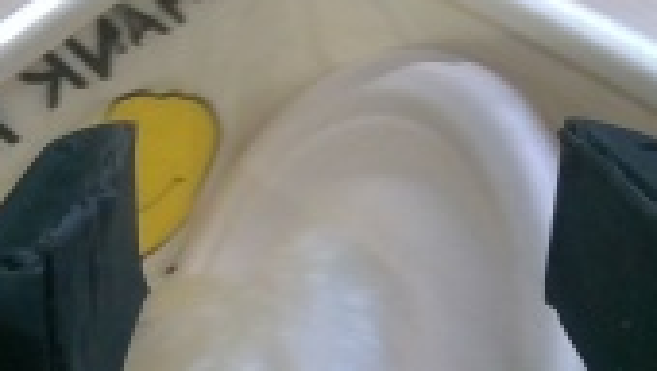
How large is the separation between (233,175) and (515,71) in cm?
10.5

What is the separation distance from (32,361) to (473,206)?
123 millimetres

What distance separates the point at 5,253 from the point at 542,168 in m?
0.11

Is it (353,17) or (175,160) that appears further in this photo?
(175,160)

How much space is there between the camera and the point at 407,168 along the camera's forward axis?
8.08 inches

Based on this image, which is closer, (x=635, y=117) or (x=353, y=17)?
(x=635, y=117)

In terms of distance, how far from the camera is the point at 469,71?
0.19 metres

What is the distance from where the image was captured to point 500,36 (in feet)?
0.62

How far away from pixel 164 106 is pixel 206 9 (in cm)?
3.0

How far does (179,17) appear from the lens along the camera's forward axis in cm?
21.7

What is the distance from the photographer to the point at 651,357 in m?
0.08

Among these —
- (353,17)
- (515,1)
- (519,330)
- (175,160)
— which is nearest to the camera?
(519,330)

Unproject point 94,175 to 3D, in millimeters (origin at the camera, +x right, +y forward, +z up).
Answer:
(-24, 85, 1)

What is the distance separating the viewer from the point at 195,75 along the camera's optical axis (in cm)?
23.5

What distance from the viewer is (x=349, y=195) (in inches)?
8.74

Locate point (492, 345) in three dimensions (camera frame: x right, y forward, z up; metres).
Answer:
(0.031, 0.165, -0.030)

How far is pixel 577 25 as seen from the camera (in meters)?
0.17
